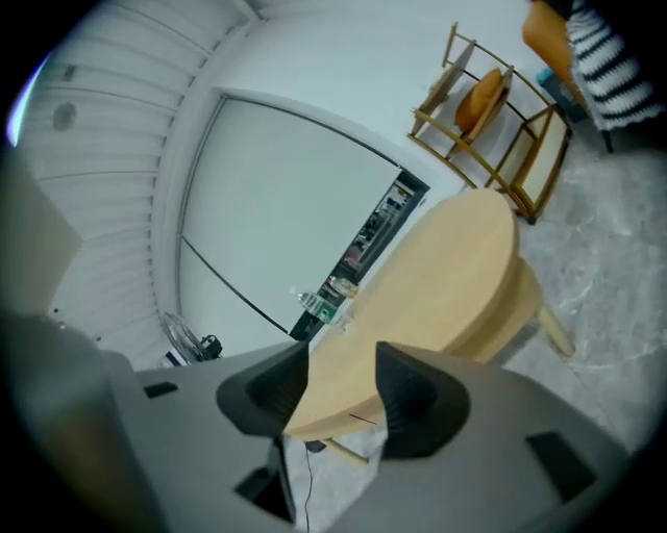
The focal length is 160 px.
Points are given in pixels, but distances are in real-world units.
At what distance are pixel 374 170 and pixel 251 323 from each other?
1.939 m

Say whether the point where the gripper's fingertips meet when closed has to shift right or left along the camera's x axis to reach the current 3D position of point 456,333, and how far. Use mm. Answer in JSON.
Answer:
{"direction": "right", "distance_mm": 132}

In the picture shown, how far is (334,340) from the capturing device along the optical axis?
57.4 centimetres

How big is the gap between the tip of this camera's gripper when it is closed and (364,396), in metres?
0.177

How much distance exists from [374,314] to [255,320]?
165.6 centimetres

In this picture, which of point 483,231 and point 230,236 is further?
point 230,236

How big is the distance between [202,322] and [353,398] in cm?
292.0

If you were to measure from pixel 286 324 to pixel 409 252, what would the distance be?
1448 millimetres

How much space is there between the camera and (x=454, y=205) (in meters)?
0.315

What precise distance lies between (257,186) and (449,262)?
56.66 inches

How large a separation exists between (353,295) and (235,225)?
1264mm

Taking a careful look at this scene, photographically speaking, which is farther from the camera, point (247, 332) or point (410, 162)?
point (247, 332)

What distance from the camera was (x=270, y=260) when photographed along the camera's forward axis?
133.6cm

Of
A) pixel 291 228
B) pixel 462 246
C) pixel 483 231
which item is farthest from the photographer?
pixel 291 228

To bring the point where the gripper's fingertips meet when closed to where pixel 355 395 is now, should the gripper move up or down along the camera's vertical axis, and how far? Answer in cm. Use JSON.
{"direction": "down", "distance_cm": 16.1}

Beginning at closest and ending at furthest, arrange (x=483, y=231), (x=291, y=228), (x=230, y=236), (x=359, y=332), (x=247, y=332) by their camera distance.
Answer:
(x=483, y=231), (x=359, y=332), (x=291, y=228), (x=230, y=236), (x=247, y=332)

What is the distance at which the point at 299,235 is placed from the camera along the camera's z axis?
1.209 metres

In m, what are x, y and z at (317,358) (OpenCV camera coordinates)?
(-0.091, 0.396, 0.617)

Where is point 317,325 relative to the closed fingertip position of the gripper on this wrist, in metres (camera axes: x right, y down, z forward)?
(-0.216, 0.569, 1.489)

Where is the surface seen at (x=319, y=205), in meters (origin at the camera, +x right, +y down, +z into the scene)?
(-0.140, -0.447, 1.108)

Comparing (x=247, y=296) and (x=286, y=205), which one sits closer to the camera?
(x=286, y=205)

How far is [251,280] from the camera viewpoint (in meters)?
1.451

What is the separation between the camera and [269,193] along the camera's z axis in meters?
1.160

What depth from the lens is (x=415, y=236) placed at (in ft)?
1.550

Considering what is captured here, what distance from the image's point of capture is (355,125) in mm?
742

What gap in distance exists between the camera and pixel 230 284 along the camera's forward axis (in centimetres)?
154.7

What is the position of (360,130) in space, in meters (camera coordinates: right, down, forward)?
(0.130, -0.824, 0.778)
